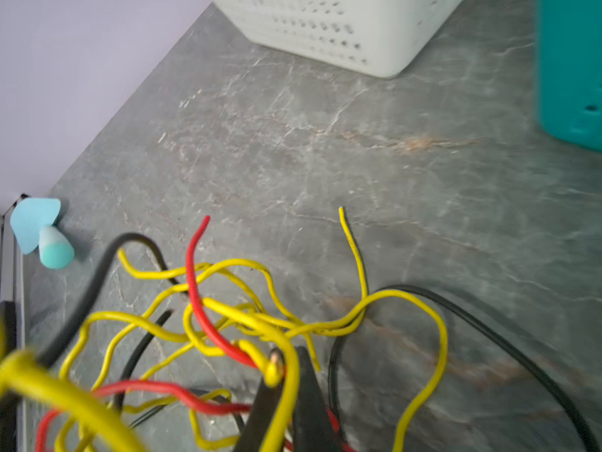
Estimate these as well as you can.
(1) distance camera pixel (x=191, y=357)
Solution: In camera coordinates, pixel (x=191, y=357) has a depth of 0.164 m.
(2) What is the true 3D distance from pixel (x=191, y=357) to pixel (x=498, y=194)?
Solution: The distance of pixel (x=191, y=357) from pixel (x=498, y=194) is about 0.197 m.
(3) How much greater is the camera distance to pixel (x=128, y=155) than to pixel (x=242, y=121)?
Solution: From the viewpoint, pixel (x=128, y=155) is farther than pixel (x=242, y=121) by approximately 0.069 m.
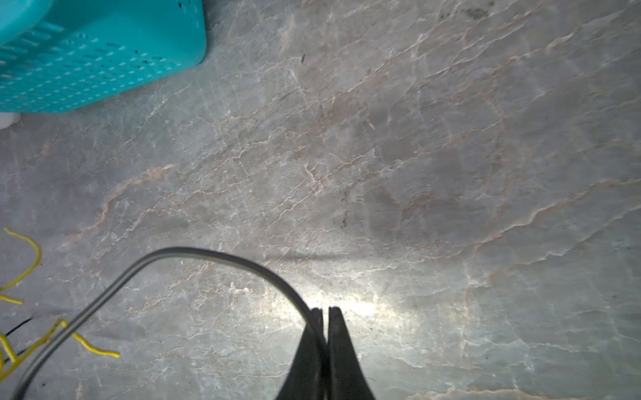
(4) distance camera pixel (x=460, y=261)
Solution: In camera coordinates, pixel (x=460, y=261) has a depth of 0.138 m.
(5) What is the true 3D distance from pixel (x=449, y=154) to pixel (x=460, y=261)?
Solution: The distance of pixel (x=449, y=154) from pixel (x=460, y=261) is about 0.062 m.
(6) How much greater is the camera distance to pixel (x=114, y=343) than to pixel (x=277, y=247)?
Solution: From the viewpoint, pixel (x=114, y=343) is farther than pixel (x=277, y=247) by approximately 0.058 m.
